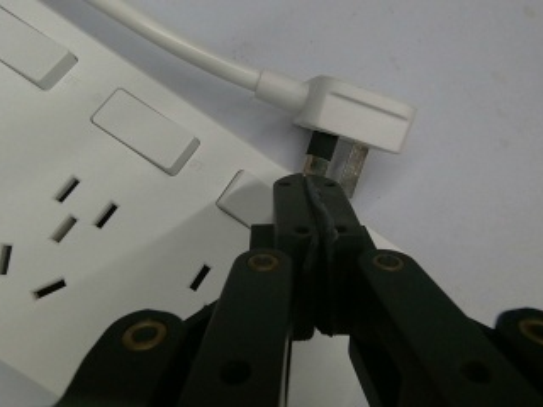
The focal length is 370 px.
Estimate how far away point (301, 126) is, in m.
0.132
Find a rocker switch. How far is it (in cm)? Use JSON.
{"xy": [245, 197], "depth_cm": 11.2}
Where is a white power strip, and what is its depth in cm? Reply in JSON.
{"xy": [19, 211], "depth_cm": 9.9}
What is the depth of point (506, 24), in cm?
18.3
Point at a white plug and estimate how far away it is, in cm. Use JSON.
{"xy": [350, 119], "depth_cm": 11.6}
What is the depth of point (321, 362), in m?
0.094
